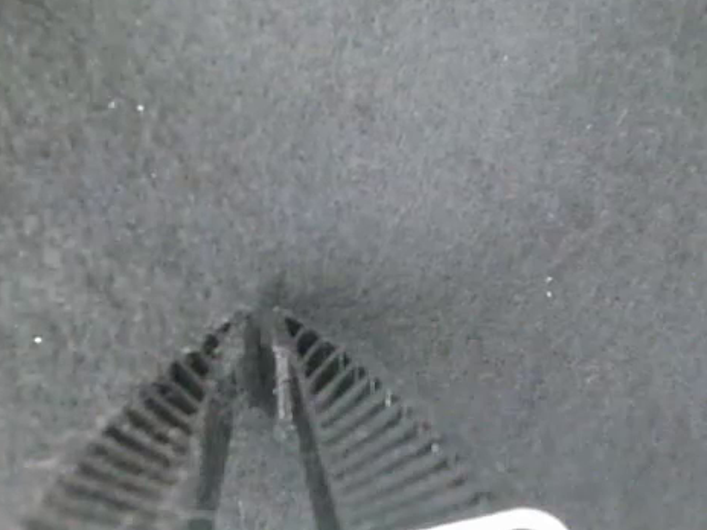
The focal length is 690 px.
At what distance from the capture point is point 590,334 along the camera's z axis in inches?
5.30

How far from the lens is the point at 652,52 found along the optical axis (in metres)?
0.129

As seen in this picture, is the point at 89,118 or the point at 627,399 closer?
the point at 89,118

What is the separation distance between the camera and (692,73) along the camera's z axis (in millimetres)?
130

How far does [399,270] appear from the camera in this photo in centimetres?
12.7

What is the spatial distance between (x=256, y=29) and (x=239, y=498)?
84mm

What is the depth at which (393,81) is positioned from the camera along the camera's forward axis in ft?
0.401

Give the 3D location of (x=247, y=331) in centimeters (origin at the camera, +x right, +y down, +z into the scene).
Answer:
(-1.9, 1.2, 12.2)

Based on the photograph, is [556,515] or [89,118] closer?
[89,118]

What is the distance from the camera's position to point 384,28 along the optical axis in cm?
12.1

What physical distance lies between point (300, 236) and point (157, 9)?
4.6 centimetres

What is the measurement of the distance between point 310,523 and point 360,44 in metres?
0.088

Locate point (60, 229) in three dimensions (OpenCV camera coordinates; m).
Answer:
(-0.051, -0.006, 0.117)

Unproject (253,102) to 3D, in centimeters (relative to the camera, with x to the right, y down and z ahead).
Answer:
(-1.7, -2.8, 11.9)

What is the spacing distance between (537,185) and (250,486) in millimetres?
76

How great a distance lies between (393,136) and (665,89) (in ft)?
0.168

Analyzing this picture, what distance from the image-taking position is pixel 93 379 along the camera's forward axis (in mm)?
121

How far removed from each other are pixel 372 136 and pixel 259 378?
0.048m

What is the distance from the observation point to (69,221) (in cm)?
11.7

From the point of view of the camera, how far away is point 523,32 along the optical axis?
0.124 meters
